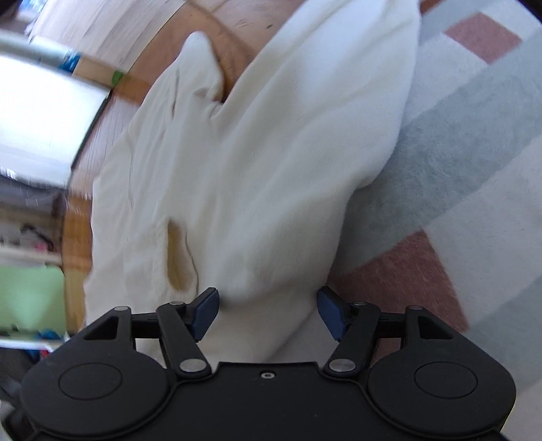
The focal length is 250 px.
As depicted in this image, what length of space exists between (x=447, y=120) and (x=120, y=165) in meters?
0.569

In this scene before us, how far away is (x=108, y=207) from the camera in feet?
1.529

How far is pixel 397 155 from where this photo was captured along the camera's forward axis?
5.60 inches

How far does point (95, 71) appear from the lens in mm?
768

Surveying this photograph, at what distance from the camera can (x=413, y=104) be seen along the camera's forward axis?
136 mm

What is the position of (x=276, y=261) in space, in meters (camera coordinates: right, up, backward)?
(0.006, -0.012, -0.140)

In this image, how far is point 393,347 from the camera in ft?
0.397

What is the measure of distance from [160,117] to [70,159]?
4.269ft

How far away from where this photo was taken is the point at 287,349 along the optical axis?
0.512 ft

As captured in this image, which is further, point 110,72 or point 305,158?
point 110,72

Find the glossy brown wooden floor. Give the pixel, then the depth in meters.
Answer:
(233, 58), 0.286 meters

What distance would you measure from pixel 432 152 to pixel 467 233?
0.178ft

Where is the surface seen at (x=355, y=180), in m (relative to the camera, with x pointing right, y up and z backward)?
(0.054, 0.035, -0.144)

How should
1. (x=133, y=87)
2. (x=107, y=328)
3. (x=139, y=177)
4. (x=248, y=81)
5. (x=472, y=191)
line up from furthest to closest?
(x=133, y=87) > (x=139, y=177) > (x=248, y=81) > (x=472, y=191) > (x=107, y=328)

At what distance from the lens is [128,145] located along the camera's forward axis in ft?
1.560

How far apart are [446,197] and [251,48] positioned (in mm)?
297

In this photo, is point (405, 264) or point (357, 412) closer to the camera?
point (357, 412)

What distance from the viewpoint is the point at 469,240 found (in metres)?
0.108

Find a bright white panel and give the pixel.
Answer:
(41, 114)
